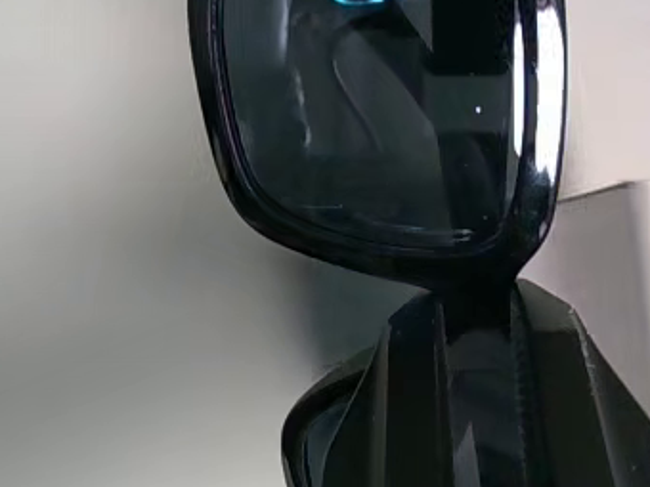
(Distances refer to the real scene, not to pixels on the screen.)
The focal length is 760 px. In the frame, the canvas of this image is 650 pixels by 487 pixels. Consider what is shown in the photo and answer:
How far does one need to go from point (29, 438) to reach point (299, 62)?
0.412 ft

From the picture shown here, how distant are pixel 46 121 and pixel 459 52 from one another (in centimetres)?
13.0

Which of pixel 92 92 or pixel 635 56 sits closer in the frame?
pixel 92 92

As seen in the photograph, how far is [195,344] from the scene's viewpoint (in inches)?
8.37

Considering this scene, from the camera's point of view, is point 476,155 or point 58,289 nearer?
point 476,155

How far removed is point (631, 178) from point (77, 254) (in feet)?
0.672

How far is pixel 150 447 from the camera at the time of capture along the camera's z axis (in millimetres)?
204

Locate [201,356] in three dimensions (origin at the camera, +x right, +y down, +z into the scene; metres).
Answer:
(-0.033, 0.031, 0.212)

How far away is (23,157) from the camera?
0.664 ft

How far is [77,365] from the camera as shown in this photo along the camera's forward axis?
200 millimetres

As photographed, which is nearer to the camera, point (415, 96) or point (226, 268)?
point (415, 96)

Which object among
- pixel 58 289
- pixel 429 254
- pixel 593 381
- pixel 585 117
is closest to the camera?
pixel 593 381

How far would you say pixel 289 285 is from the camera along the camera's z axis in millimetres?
225

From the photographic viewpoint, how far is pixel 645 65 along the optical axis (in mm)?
298

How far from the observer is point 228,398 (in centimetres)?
21.4

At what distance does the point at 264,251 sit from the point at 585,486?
6.08 inches

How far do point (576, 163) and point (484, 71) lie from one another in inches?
7.05

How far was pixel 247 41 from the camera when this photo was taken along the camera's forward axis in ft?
0.403

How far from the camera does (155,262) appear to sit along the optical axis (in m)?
0.211

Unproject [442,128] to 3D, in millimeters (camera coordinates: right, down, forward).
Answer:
(18, -18, 115)

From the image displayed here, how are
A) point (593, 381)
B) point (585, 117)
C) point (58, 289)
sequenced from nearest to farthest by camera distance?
point (593, 381) < point (58, 289) < point (585, 117)

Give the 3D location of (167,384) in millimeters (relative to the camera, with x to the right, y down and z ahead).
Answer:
(-42, 38, 208)

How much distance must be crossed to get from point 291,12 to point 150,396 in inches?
4.80
